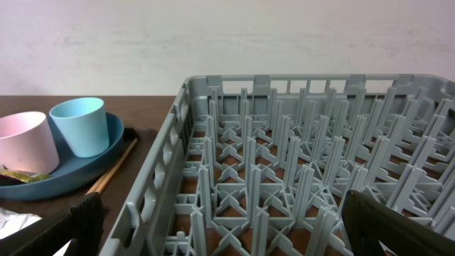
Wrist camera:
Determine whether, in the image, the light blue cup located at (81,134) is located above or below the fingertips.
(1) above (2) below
(1) above

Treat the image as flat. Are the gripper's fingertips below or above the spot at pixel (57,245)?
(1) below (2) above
(2) above

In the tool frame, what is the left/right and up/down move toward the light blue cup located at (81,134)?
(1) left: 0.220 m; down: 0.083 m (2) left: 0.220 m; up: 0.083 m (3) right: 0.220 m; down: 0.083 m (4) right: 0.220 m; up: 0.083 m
(1) left: 0.220 m; down: 0.083 m

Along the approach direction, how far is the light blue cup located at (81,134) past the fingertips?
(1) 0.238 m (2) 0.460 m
(1) 0.238 m

